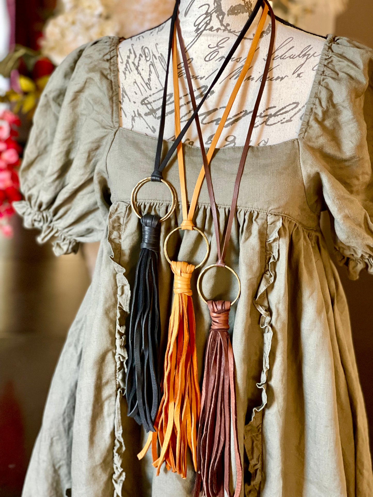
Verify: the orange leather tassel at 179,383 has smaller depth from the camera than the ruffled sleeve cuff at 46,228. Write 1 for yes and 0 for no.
1
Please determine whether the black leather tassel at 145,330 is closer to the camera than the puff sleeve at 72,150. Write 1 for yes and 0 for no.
1
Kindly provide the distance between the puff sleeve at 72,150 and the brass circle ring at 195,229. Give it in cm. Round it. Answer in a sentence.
The real-world distance between the puff sleeve at 72,150 and the brass circle ring at 195,229 is approximately 25cm.
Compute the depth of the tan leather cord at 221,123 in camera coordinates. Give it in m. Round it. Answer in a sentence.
The tan leather cord at 221,123 is at a depth of 0.71m.
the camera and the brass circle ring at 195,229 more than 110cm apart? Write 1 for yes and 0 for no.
0
